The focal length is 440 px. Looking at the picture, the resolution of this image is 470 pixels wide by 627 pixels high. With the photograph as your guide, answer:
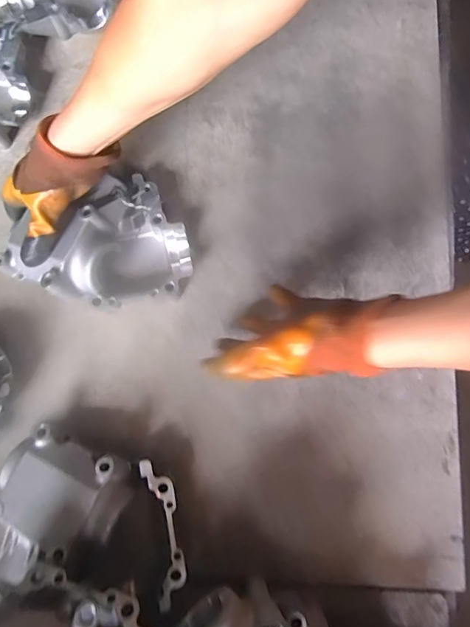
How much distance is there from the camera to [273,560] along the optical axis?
47.6 cm

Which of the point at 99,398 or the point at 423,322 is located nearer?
the point at 423,322

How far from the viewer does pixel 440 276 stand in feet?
1.752

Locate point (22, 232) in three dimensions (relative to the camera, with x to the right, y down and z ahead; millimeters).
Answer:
(-234, -90, 484)

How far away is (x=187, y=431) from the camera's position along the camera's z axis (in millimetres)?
508

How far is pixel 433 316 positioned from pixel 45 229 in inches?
13.92

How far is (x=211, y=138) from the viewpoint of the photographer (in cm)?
57.3

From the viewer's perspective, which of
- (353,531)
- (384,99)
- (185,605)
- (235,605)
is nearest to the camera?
(235,605)

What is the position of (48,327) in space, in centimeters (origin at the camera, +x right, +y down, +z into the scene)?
(-21.7, 1.5, 51.9)

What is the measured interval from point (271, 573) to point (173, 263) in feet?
1.111

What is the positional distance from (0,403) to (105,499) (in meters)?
0.148

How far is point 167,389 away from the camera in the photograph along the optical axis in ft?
1.688

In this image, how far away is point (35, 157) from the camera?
1.276 feet

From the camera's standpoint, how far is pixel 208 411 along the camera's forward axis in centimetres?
51.1

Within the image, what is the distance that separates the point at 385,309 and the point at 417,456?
0.801 feet

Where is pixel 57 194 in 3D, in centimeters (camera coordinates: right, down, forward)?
(-16.6, -11.2, 40.7)

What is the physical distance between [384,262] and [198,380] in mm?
266

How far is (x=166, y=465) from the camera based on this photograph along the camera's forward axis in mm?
498

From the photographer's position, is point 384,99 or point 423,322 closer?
point 423,322

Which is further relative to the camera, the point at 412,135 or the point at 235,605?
the point at 412,135

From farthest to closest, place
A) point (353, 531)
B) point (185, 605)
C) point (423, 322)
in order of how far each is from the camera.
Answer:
point (353, 531) → point (185, 605) → point (423, 322)

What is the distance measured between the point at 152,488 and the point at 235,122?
456 millimetres

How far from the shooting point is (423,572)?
0.491 metres
